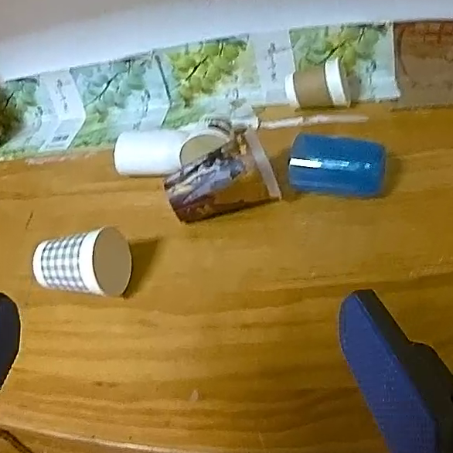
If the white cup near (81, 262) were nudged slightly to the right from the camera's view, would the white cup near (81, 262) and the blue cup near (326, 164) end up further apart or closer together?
closer together
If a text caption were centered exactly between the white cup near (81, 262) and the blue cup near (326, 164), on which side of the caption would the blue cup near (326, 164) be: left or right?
right
